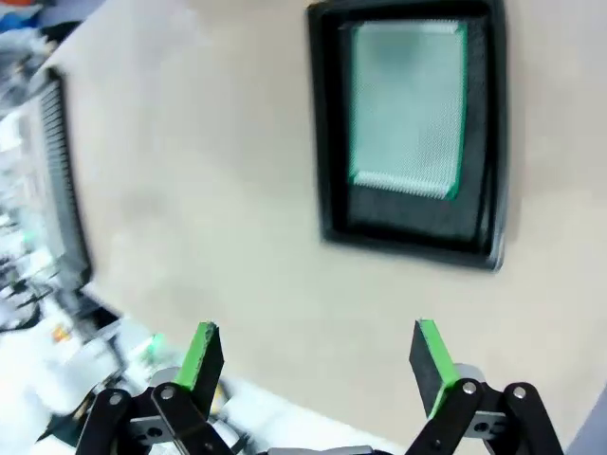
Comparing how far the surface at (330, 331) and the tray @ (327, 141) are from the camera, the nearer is the tray @ (327, 141).
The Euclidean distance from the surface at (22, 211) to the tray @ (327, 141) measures 250.6 cm.
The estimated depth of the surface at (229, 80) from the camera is 30.4 cm.
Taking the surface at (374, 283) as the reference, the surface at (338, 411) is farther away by 7.8 cm.
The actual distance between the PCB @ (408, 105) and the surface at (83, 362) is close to 94.8 cm.
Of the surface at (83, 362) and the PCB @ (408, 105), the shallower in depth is the PCB @ (408, 105).
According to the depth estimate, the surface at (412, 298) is 27.1 cm from the camera.
